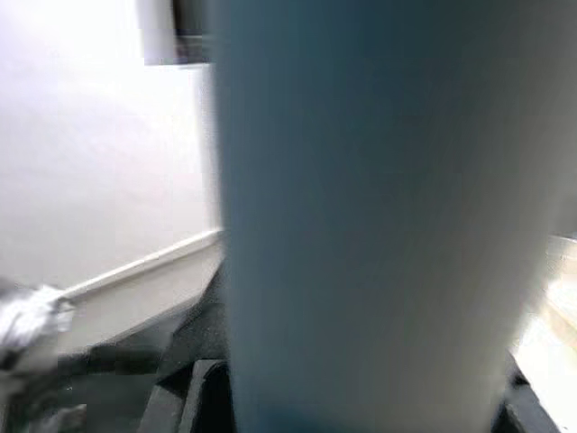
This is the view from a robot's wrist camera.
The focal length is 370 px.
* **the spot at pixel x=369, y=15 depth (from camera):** 3.8 centimetres.
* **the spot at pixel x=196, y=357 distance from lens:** 6.5 centimetres.
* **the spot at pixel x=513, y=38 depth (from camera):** 3.8 centimetres.
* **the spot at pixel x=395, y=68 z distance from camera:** 3.9 centimetres.
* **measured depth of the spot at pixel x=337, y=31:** 3.9 centimetres.
